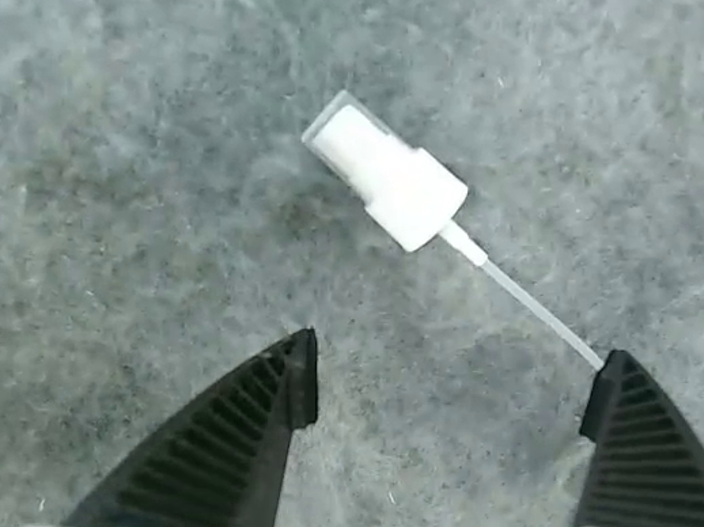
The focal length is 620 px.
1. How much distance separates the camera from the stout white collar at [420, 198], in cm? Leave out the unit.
15.8
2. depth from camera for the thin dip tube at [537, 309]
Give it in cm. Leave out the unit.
18.5
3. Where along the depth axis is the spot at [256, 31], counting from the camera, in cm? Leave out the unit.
16.4
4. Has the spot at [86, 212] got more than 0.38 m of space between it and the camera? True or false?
False.
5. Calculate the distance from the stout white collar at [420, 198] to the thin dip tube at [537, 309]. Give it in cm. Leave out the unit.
5.6
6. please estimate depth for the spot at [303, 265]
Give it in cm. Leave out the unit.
17.7
